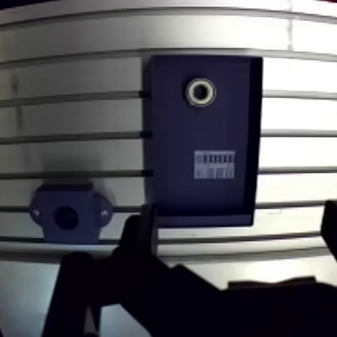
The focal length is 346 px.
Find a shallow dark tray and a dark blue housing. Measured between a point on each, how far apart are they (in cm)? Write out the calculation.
Shallow dark tray: at (201, 192), depth ~ 44.0 cm
Dark blue housing: at (69, 215), depth ~ 44.4 cm
Difference in the image plane ~ 17.9 cm
Depth difference = 44.4 - 44.0 = 0.4 cm
Total distance = sqrt(difference in the image plane**2 + depth difference**2) = sqrt(17.9**2 + 0.4**2) = 17.9 cm
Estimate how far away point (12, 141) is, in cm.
42.3
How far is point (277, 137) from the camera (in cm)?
42.6
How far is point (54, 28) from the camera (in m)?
0.373
